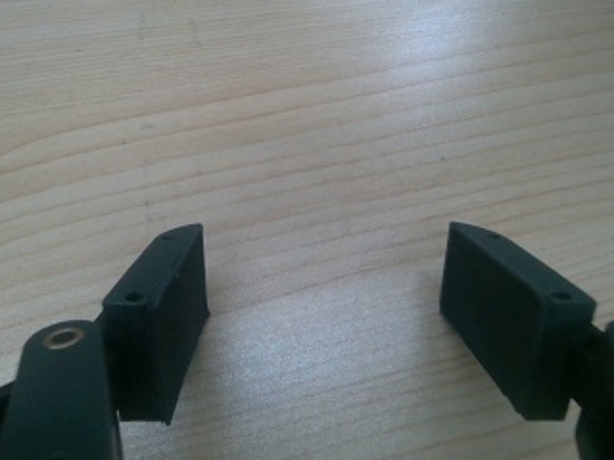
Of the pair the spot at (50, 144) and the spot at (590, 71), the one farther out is the spot at (590, 71).
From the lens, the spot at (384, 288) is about 117 millimeters away.
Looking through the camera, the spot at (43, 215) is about 122 millimeters away.
